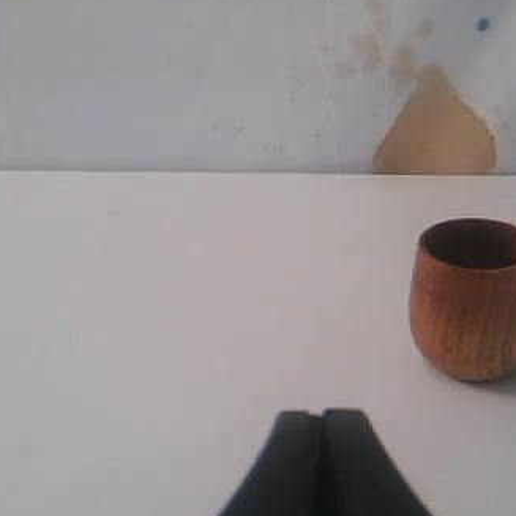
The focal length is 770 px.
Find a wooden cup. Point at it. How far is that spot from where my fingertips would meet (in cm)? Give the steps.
Where the fingertips would meet: pixel (317, 453), depth ≈ 12.0 cm
Wooden cup: pixel (475, 284), depth ≈ 41.0 cm
Forward = object depth - fingertip depth = 41.0 - 12.0 = 29.0 cm
Right of the fingertips ≈ 8.8 cm
Down from the fingertips ≈ -1.2 cm
Distance = sqrt(forward^2 + right^2 + down^2) = sqrt(29.0^2 + 8.8^2 + (-1.2)^2) = 30.3 cm
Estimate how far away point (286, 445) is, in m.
0.101
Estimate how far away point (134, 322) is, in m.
0.520
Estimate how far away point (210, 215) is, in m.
0.670
